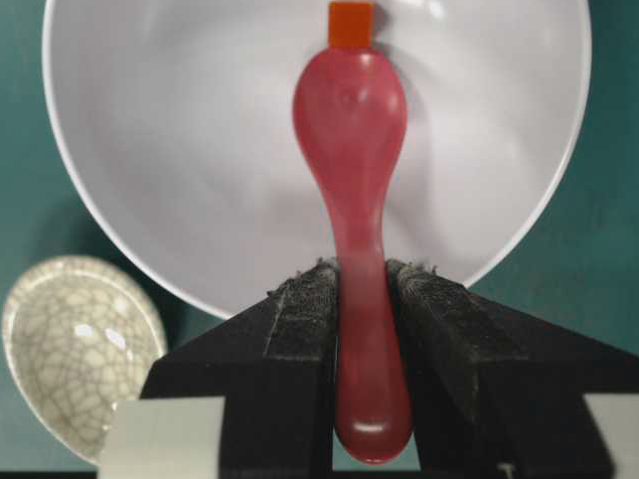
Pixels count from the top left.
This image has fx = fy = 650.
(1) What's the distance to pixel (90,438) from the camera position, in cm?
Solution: About 26.6 centimeters
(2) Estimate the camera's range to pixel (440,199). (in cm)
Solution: About 22.0 centimeters
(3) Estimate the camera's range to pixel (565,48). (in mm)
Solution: About 185 millimeters
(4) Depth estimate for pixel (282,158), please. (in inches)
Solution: About 9.5 inches
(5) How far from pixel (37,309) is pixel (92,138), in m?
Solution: About 0.089 meters
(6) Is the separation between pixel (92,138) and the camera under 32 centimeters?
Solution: Yes
